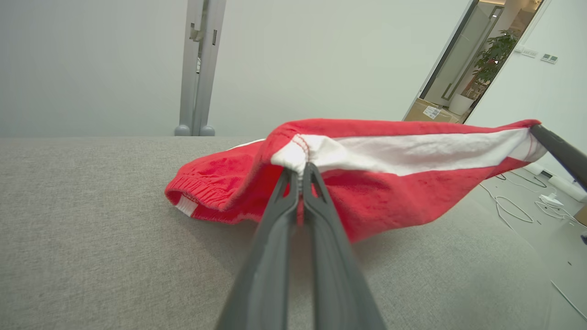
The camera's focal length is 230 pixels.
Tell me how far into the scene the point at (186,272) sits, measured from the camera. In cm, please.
17.7 cm
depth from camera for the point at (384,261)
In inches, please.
10.2 in
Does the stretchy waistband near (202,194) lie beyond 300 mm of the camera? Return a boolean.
False
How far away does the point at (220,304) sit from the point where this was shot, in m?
0.167 m
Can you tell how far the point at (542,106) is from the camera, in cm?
292.7 cm
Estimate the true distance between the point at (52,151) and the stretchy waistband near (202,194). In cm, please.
21.8 cm
